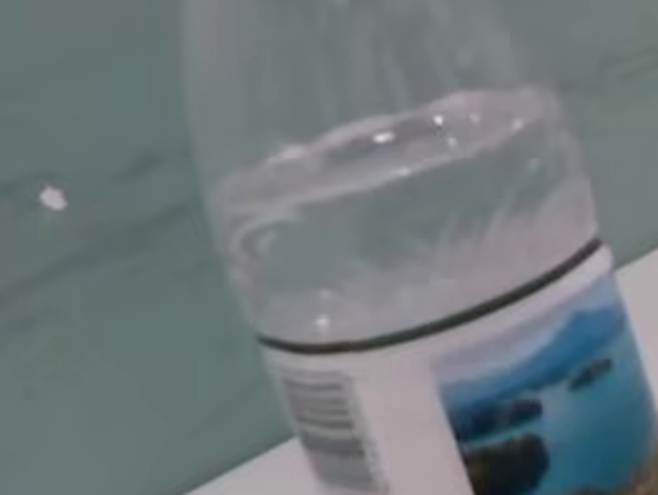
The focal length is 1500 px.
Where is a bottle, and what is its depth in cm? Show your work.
Location: (395, 184)
Endpoints: (248, 313), (594, 209)
Span in pixels = √((594 − 248)² + (313 − 209)²) = 361 px
Real span ≈ 6.0 cm
Depth = focal length × real span / span in pixels = 1500 × 6.0 / 361 = 24.9 cm
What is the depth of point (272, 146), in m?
0.25
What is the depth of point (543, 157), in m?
0.24
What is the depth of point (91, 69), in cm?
53.6
